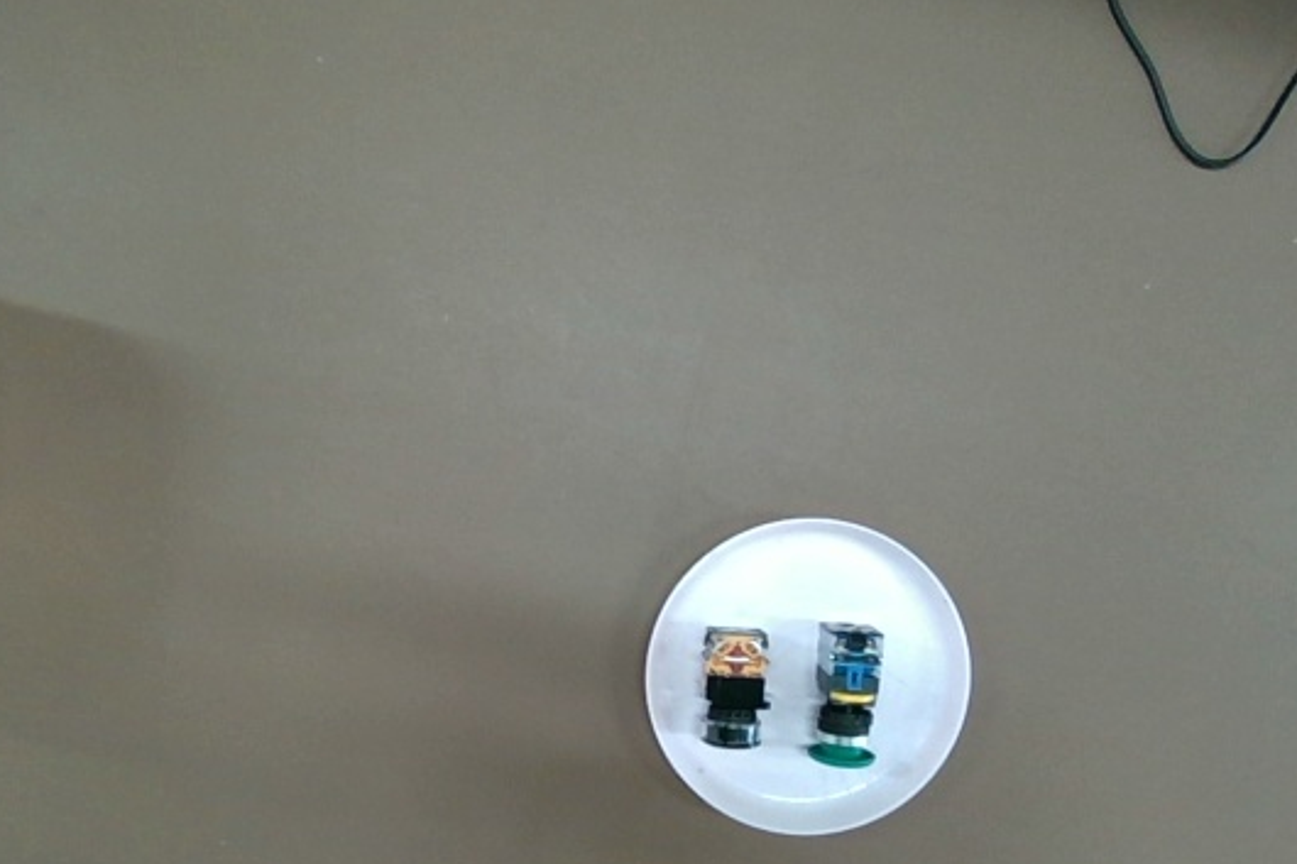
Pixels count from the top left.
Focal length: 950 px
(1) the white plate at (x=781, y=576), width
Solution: 18.4 centimeters
